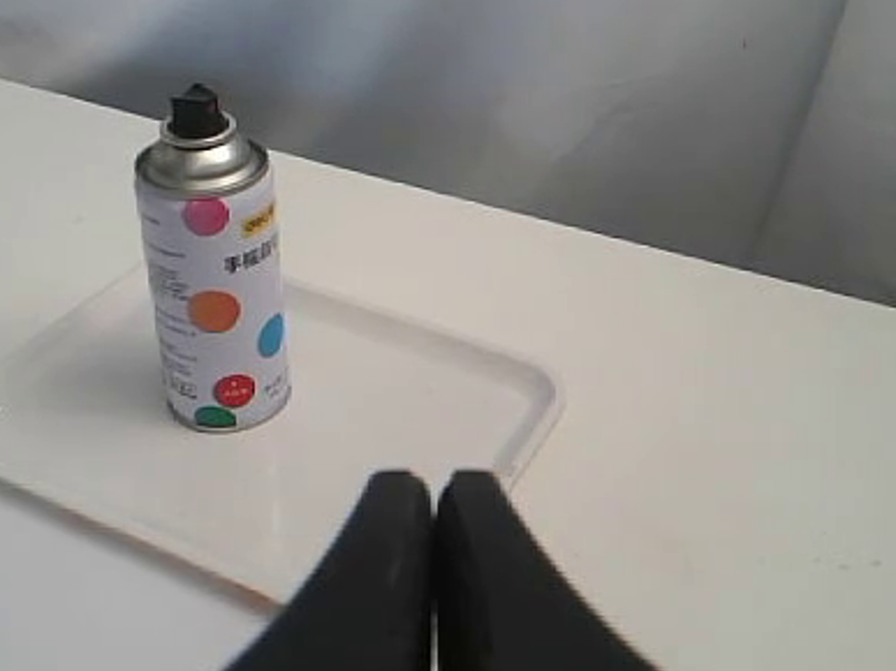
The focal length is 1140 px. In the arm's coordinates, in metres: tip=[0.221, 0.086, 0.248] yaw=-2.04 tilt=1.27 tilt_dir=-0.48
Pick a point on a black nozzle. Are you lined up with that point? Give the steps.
Black nozzle: at (200, 119)
Going straight down, the gripper lands: below the picture
Offset right in the picture ≈ -0.082 m
Offset up in the picture ≈ 0.339 m
Picture right, in the arm's axes = (cos(yaw), sin(yaw)) = (cos(-2.04), sin(-2.04)) = (-0.452, -0.892)
Picture up, in the arm's axes = (-sin(yaw), cos(yaw)) = (0.892, -0.452)
Move = offset right × picture right + offset up × picture up = -0.082 × (-0.452, -0.892) + 0.339 × (0.892, -0.452) = (0.339, -0.080) m
Target = tip + move = (0.221, 0.086) + (0.339, -0.080) = (0.560, 0.006) m
Distance to move = √(0.339² + (-0.080)²) = 0.348 m
Lined up (within 0.02 m)? 0.348 ≥ 0.02, so no
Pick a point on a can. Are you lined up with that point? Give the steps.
Can: at (204, 186)
Going straight down, the gripper lands: below the picture
Offset right in the picture ≈ -0.079 m
Offset up in the picture ≈ 0.318 m
Picture right, in the arm's axes = (cos(yaw), sin(yaw)) = (cos(-2.04), sin(-2.04)) = (-0.452, -0.892)
Picture up, in the arm's axes = (-sin(yaw), cos(yaw)) = (0.892, -0.452)
Move = offset right × picture right + offset up × picture up = -0.079 × (-0.452, -0.892) + 0.318 × (0.892, -0.452) = (0.319, -0.073) m
Target = tip + move = (0.221, 0.086) + (0.319, -0.073) = (0.540, 0.013) m
Distance to move = √(0.319² + (-0.073)²) = 0.327 m
Lined up (within 0.02 m)? 0.327 ≥ 0.02, so no
